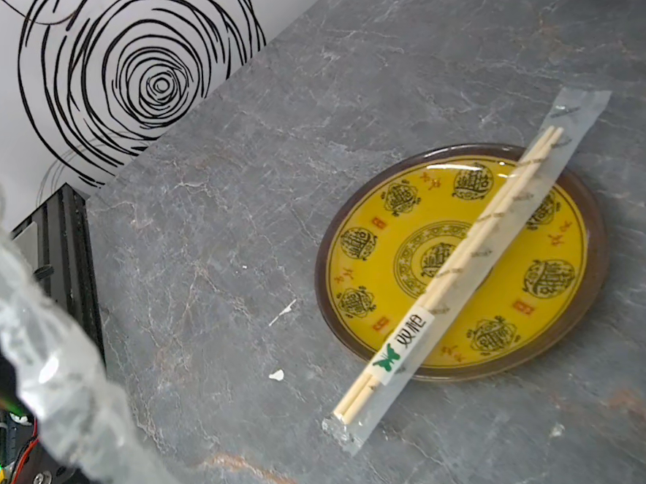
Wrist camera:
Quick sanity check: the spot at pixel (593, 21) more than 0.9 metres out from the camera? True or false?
false

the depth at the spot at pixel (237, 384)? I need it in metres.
approx. 0.333 metres

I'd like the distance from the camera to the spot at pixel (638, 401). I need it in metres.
approx. 0.254 metres

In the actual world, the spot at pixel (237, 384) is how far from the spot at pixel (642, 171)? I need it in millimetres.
approx. 256 millimetres

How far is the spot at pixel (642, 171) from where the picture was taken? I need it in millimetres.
approx. 315 millimetres

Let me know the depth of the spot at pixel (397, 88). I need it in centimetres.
approx. 43.6 centimetres

